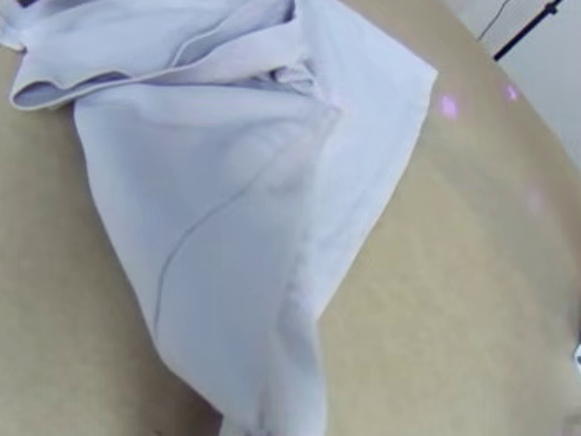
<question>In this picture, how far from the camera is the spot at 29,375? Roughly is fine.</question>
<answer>approximately 223 mm</answer>
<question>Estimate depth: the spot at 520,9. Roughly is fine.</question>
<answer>approximately 1525 mm</answer>
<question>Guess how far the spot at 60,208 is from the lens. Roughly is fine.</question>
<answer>approximately 276 mm</answer>
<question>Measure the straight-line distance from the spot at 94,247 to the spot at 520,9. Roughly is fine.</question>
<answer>approximately 1604 mm</answer>
